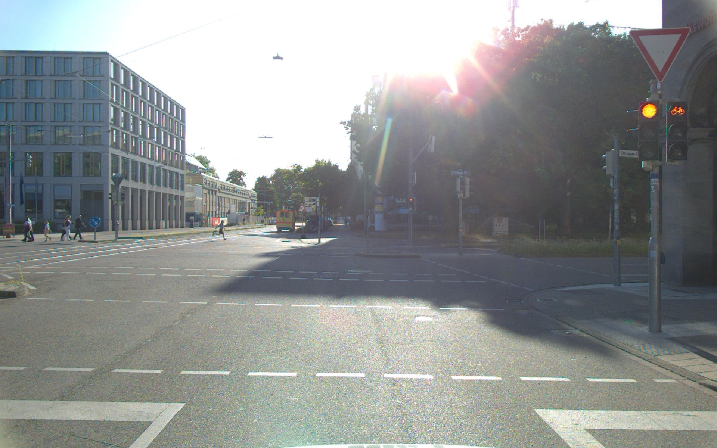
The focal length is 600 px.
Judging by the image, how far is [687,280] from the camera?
13.7 m

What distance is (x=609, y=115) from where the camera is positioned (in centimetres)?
4504

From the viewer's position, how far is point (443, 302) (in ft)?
39.8

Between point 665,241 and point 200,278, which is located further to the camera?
point 200,278

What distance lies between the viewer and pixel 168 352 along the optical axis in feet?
23.4

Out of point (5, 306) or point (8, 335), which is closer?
point (8, 335)

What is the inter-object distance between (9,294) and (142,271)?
19.5 ft

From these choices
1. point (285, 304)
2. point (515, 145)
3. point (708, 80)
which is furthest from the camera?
point (515, 145)

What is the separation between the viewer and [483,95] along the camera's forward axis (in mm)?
42010

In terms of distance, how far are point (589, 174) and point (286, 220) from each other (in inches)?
1632

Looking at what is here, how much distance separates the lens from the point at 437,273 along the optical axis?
1837 cm

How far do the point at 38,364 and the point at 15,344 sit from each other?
1.26 metres

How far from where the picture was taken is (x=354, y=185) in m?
79.9

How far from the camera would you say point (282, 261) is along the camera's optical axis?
71.1 ft

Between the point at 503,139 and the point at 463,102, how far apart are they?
433cm

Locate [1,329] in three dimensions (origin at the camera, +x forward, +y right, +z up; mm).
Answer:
(8312, -5006, -1432)

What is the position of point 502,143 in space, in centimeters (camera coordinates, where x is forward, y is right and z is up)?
(4151, 954, 503)

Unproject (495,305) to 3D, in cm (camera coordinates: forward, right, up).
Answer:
(1183, 258, -158)

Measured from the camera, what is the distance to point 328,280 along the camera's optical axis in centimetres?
1583

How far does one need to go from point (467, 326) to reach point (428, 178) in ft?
116

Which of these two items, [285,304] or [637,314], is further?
[285,304]

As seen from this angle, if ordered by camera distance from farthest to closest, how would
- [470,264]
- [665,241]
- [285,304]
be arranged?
[470,264] → [665,241] → [285,304]

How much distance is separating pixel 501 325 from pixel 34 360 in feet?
21.3
